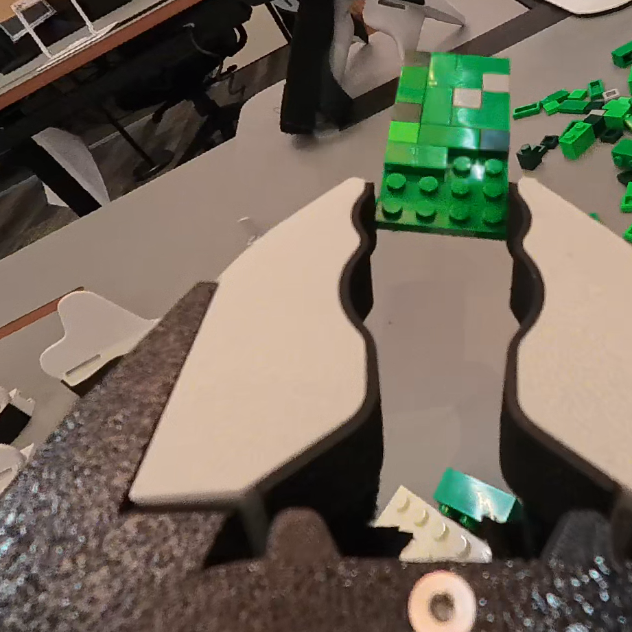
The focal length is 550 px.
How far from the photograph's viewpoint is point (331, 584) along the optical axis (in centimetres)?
5.7

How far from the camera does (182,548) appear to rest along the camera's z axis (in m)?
0.067

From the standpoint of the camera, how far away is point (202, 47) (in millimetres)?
1546

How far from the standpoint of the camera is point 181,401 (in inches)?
3.20

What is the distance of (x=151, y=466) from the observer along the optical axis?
2.94 inches

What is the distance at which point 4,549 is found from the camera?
71 mm

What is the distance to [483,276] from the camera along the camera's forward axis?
0.222m
